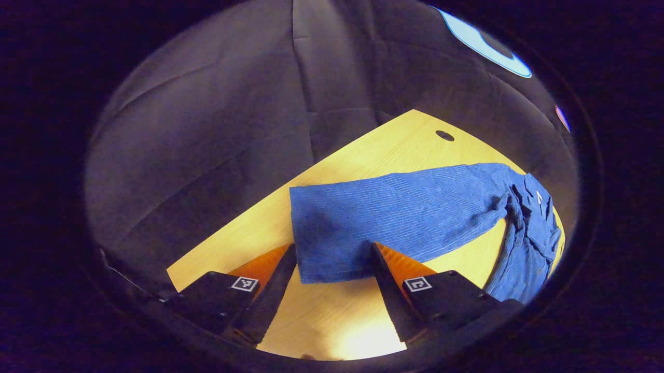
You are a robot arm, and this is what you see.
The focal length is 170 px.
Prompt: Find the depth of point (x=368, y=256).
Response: The camera is 14.7 centimeters from point (x=368, y=256).

